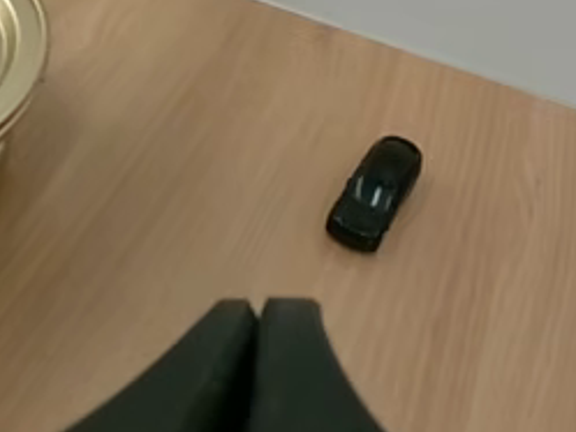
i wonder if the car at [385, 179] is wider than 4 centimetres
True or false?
false

